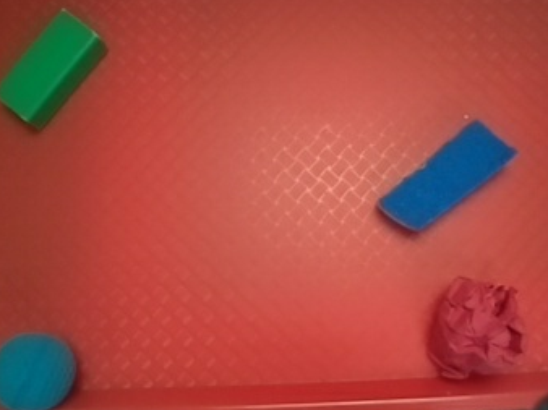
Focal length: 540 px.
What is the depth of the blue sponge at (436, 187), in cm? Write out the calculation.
Real size ≈ 7.1 cm
Edges: (397, 221), (497, 136)
Size in pixels = √((497 - 397)² + (221 - 136)²) = 131 px
Depth = focal length × real size / size in pixels = 540 × 7.1 / 131 = 29.3 cm
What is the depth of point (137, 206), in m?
0.289
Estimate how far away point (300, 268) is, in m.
0.288
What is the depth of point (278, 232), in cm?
28.9
